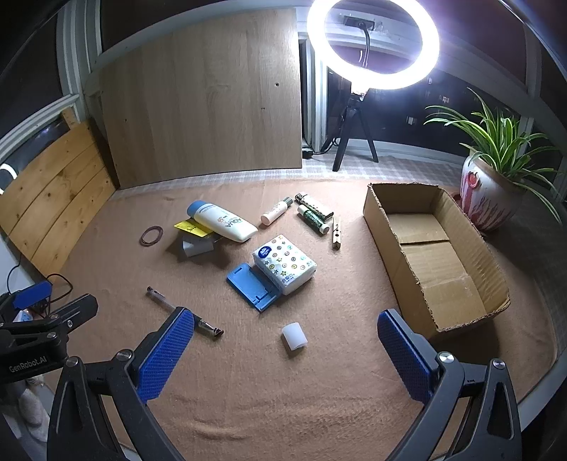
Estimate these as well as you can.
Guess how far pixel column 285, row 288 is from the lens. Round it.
Approximately 0.26 m
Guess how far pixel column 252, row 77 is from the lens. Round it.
Approximately 0.36 m
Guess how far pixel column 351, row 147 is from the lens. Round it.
Approximately 0.57 m
